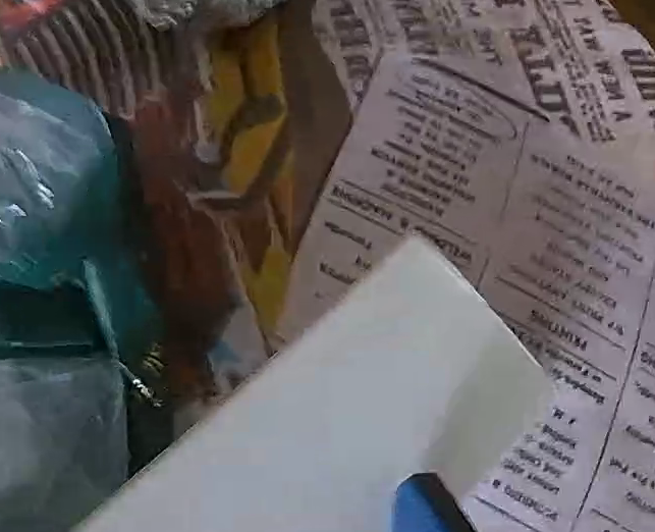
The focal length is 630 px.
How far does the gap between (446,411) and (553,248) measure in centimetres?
5.2

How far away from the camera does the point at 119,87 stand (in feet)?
0.497

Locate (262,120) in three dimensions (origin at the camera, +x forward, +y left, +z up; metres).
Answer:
(0.149, 0.015, 0.035)

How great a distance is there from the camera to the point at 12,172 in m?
0.104

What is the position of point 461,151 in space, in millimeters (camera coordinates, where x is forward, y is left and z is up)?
(145, -33, 27)

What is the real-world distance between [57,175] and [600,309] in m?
0.118

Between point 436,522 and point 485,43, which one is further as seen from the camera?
point 485,43

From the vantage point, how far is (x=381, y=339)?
4.29 inches

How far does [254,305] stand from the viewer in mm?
135

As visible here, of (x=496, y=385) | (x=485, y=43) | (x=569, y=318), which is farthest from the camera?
(x=485, y=43)

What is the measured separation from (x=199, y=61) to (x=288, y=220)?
50 millimetres

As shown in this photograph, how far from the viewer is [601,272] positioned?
136 millimetres

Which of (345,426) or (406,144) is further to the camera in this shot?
(406,144)

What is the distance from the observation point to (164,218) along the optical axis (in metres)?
0.142

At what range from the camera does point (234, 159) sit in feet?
0.478

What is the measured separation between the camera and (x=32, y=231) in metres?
0.105

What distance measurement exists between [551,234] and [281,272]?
6.3 cm

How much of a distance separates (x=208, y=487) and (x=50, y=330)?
0.045m

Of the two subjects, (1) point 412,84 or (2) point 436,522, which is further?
(1) point 412,84

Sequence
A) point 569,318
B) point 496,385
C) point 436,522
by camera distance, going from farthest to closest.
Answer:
point 569,318 → point 496,385 → point 436,522

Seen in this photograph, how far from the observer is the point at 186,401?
13.0 cm

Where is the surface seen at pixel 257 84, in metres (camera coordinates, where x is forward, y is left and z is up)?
(0.151, 0.016, 0.045)
